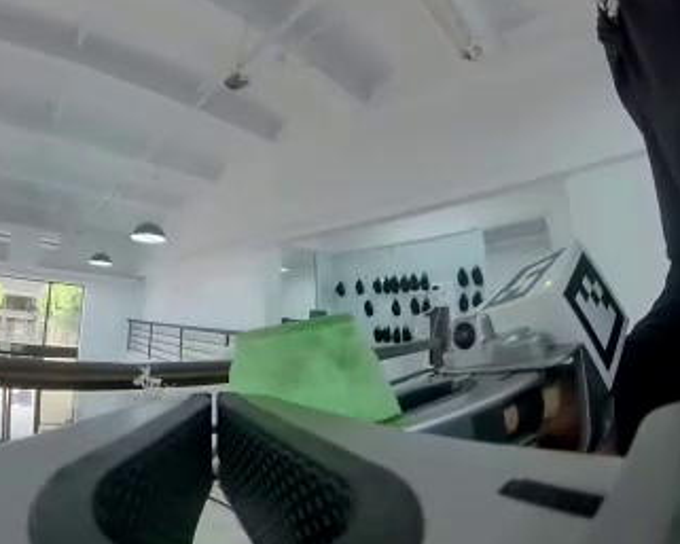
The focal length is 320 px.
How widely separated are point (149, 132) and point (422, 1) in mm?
3373

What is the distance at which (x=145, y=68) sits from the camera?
251.0 cm

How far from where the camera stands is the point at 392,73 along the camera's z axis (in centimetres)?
318.5

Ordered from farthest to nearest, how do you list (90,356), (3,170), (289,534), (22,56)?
(90,356) > (3,170) > (22,56) > (289,534)

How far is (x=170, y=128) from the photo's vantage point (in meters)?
3.395

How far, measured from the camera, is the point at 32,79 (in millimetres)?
1950

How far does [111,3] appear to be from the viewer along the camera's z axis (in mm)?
1676

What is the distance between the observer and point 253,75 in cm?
295.2

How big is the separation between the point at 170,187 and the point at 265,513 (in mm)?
5430

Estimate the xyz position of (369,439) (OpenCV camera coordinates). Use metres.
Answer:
(0.010, 0.044, 0.084)

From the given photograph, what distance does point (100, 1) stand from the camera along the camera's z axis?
63.45 inches

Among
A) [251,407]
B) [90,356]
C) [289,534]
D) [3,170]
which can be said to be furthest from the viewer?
[90,356]

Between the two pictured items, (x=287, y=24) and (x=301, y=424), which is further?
(x=287, y=24)

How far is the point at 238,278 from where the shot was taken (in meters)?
4.883

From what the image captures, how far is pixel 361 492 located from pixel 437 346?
291.7 centimetres

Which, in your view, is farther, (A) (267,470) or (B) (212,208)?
(B) (212,208)

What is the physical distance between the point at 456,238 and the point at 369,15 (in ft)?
10.449

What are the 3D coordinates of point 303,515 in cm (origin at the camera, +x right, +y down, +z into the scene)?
(-0.4, 5.9, 7.1)

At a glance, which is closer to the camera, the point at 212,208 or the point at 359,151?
the point at 359,151

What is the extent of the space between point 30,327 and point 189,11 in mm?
6248

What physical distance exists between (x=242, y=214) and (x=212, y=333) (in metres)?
2.035

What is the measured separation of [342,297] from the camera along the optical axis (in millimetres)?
5714

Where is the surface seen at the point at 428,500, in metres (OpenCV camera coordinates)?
(0.019, 0.041, 0.055)
